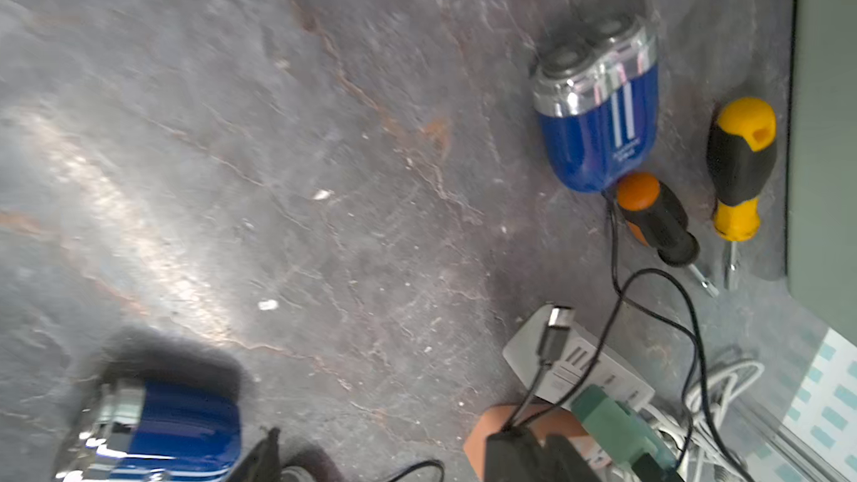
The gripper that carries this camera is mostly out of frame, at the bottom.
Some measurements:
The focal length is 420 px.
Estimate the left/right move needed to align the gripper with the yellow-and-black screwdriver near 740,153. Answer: Right 7.6 in
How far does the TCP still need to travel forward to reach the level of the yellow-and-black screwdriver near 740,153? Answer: 6.8 in
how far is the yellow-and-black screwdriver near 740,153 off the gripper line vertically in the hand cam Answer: Up 0.6 in
